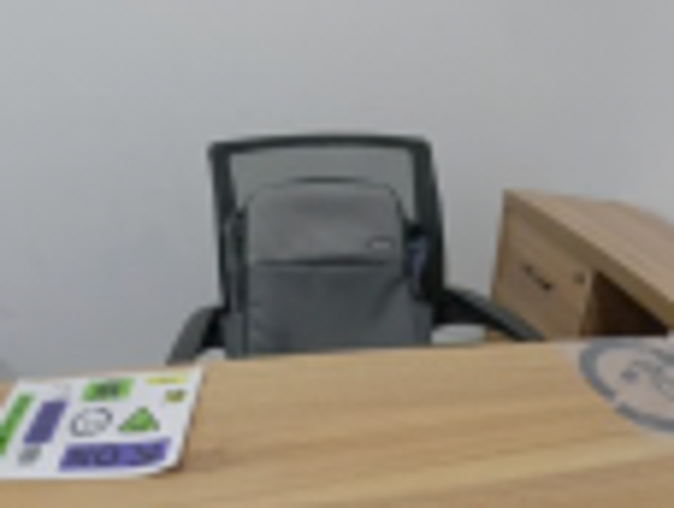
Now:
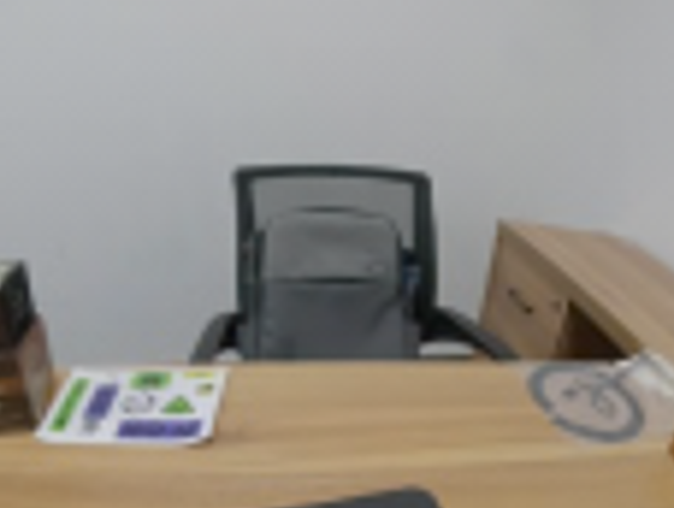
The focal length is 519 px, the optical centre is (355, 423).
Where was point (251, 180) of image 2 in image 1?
[228, 155]
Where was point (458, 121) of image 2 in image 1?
[452, 90]
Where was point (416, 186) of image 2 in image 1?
[415, 152]
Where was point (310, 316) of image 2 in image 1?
[304, 303]
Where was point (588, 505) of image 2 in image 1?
out of view
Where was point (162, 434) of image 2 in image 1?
[118, 461]
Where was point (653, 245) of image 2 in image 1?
[670, 212]
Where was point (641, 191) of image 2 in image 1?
[652, 156]
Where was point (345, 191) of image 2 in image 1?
[336, 162]
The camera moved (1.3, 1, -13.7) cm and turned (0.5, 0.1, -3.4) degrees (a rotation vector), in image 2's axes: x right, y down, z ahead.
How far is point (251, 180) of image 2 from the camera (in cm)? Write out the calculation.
Same point in image 1: (228, 155)
Lens distortion: too large to triangulate
Depth by eye ≈ 96.9 cm
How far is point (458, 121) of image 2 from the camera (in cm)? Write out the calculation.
Same point in image 1: (452, 90)
Lens distortion: too large to triangulate
Depth by eye ≈ 143.0 cm
